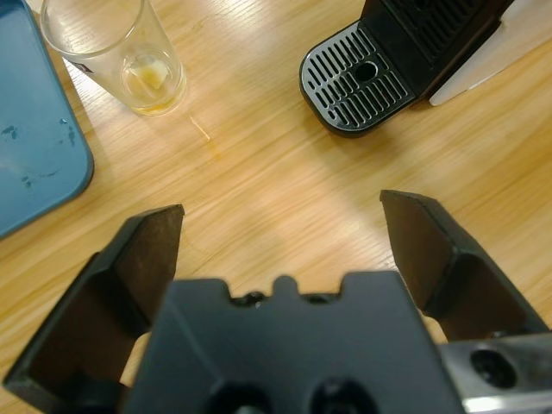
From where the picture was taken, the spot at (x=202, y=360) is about 4.4 centimetres away.
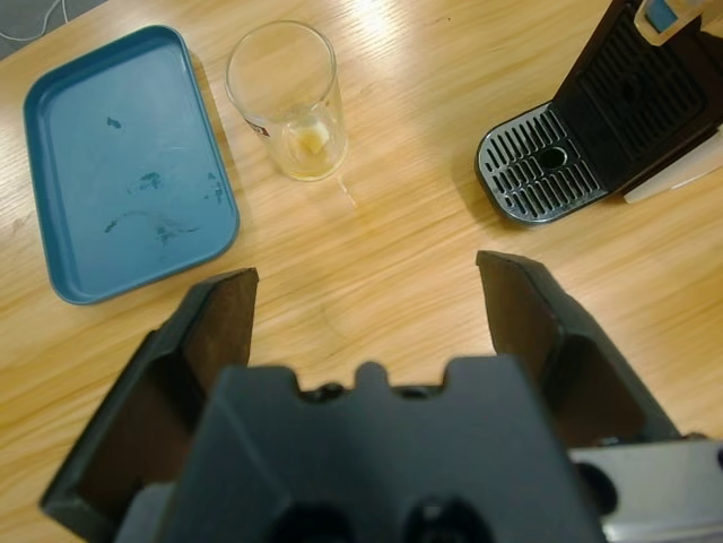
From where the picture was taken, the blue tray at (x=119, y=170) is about 29.6 centimetres away.
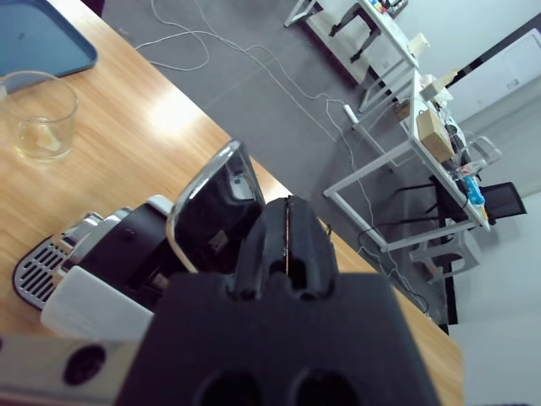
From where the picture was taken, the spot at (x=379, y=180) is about 265.6 centimetres away.
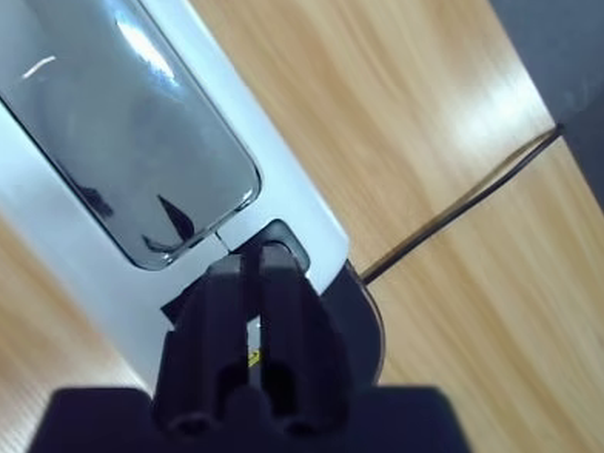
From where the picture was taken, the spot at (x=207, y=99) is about 14.9 centimetres away.
